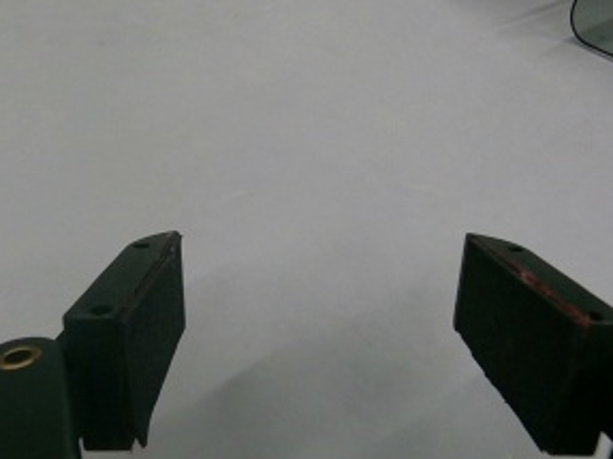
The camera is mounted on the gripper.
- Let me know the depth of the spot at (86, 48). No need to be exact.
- 9 in
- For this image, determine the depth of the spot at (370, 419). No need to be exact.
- 4 in
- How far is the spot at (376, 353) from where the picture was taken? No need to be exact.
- 5 in
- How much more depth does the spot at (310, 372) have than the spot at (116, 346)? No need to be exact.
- 2 in
